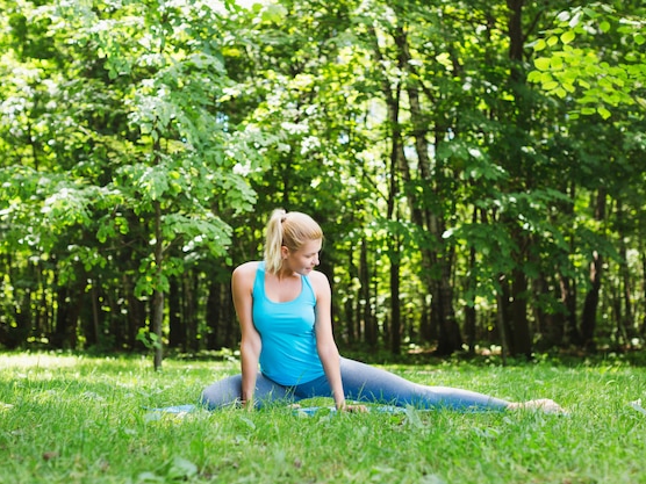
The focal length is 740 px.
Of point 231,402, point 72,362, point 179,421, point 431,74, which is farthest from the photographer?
point 431,74

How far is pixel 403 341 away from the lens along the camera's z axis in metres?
28.4

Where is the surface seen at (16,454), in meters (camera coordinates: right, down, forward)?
(-1.30, 0.90, 3.15)

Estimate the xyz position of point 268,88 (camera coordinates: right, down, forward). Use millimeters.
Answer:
(-992, -2815, 13631)

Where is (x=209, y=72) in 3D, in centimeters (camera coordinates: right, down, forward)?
(-145, -217, 949)

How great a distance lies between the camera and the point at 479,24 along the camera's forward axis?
673 inches

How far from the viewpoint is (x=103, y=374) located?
28.5 feet

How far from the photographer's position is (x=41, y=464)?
2.96 meters

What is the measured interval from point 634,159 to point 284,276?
1274cm

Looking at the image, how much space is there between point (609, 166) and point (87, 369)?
10752mm

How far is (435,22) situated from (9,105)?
756 centimetres

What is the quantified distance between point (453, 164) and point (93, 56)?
7016 millimetres

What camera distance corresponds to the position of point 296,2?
15.3 meters

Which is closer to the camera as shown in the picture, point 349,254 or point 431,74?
point 431,74

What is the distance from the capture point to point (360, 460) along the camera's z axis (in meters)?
3.17

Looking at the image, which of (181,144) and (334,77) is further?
(334,77)

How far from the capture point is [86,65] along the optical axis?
512 inches

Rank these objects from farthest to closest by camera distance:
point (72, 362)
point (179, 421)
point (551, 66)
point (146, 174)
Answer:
point (72, 362)
point (146, 174)
point (551, 66)
point (179, 421)

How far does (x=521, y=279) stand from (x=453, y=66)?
478cm

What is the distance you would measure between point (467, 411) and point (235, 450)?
1.78 m

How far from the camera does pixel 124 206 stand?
10277 mm

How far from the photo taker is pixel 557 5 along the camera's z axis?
47.0ft
